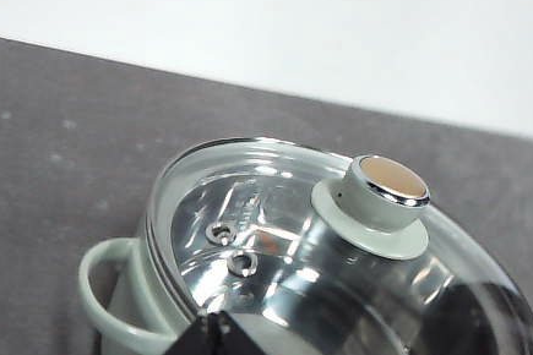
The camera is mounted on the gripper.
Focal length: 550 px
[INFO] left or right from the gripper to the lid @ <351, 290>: right
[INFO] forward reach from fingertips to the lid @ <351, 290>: 25 cm
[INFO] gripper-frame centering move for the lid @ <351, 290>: right by 10 cm, then down by 12 cm
